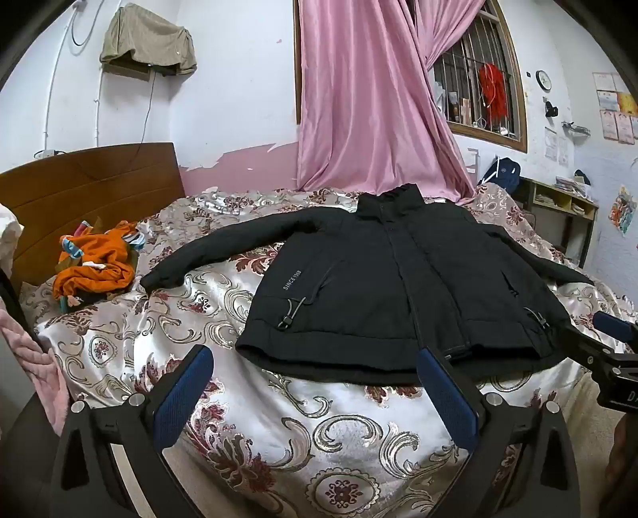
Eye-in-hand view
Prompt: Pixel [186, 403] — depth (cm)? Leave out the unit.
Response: 7.5

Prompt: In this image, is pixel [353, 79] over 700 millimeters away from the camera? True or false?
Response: true

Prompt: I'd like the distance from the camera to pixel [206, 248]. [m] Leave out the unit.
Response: 0.385

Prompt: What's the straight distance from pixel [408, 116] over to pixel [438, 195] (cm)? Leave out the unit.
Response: 51.6

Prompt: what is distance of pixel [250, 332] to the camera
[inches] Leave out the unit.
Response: 10.5

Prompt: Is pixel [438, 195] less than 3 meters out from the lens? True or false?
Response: true

